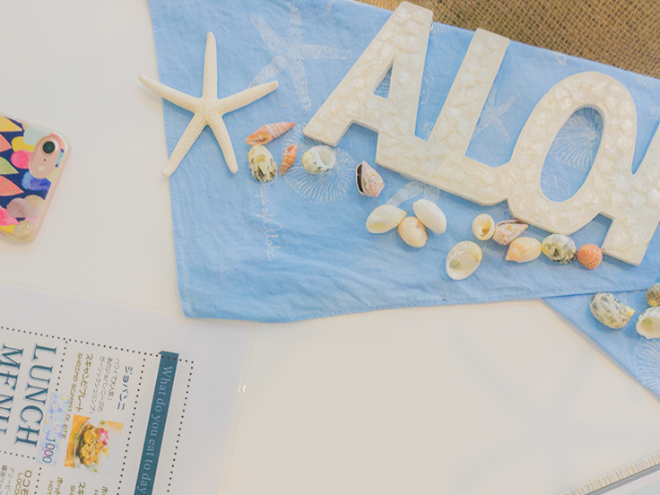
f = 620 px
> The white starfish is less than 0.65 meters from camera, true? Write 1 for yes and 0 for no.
1
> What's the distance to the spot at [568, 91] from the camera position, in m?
0.388 meters.
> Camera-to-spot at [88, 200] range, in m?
0.397 meters.
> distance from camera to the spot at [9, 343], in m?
0.391 meters.
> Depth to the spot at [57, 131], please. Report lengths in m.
0.400 meters.
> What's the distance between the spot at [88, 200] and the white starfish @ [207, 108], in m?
0.098 meters.
